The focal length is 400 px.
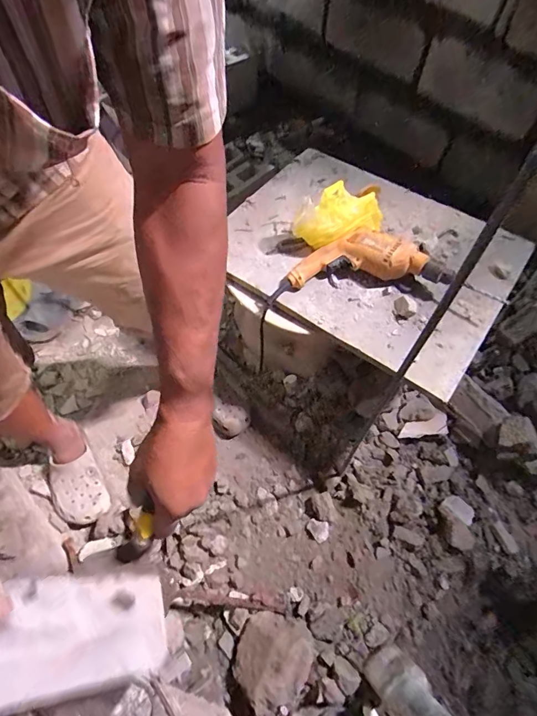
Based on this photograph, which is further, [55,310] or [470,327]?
[55,310]

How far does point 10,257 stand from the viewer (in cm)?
54.2

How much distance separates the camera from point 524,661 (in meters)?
0.851

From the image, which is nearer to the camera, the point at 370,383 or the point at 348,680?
the point at 348,680

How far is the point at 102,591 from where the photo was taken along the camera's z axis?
403 millimetres

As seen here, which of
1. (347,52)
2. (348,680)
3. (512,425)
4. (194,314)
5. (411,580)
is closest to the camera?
(194,314)

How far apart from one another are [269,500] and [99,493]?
0.399 metres

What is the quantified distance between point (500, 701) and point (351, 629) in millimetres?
361

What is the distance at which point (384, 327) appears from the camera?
2.543 ft

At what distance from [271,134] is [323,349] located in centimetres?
103.3

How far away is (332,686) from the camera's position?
0.716m

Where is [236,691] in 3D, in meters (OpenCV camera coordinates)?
(-0.061, 0.624, 0.744)

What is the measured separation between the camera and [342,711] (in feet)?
2.363

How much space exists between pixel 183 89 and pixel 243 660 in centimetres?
87.6

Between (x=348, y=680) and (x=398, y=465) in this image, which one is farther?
(x=398, y=465)

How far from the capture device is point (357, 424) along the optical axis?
101.1 cm

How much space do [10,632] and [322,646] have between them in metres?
0.614

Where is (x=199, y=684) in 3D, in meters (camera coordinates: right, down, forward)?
(-0.133, 0.624, 0.761)

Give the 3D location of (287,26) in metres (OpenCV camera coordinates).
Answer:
(0.078, -1.350, 1.620)

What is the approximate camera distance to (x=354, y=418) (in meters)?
1.018

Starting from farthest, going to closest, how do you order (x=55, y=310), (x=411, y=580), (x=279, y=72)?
(x=279, y=72) → (x=55, y=310) → (x=411, y=580)

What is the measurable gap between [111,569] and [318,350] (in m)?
0.776

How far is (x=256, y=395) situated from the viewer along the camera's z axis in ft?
3.603
